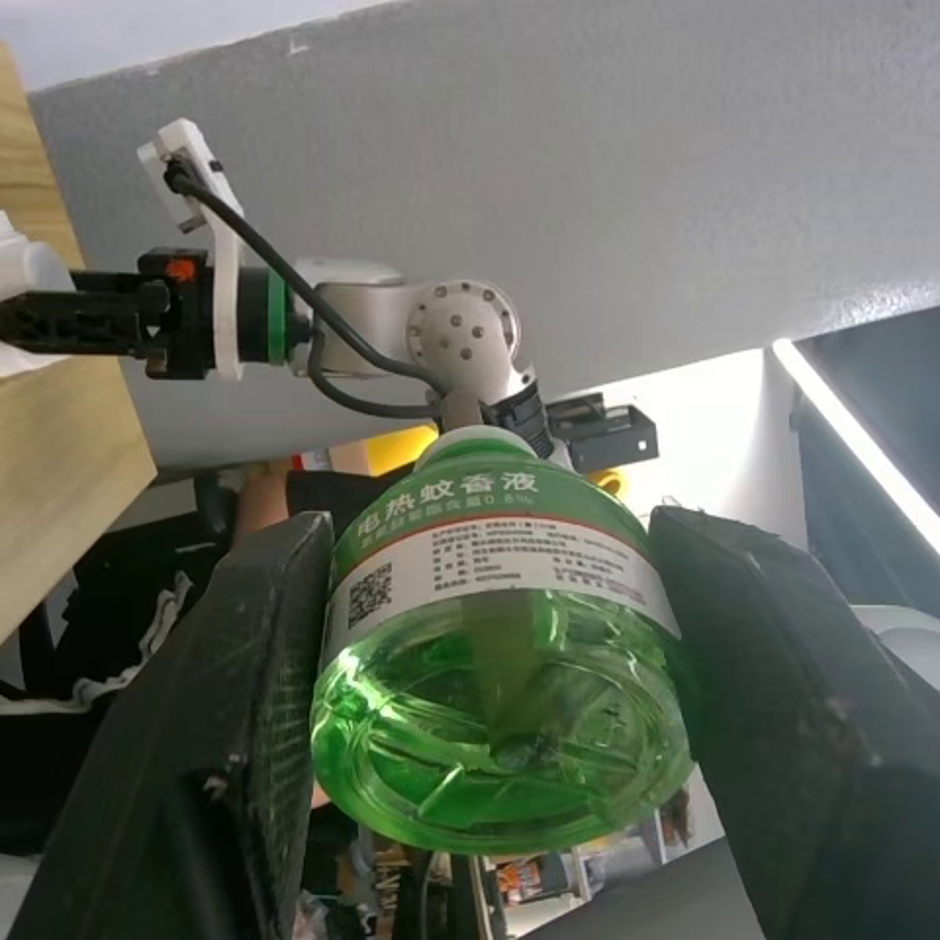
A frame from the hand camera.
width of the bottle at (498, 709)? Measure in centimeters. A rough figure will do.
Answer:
about 4 cm
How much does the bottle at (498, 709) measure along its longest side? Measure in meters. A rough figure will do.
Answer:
about 0.06 m
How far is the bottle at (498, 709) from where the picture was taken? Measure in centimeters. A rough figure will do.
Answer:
about 8 cm
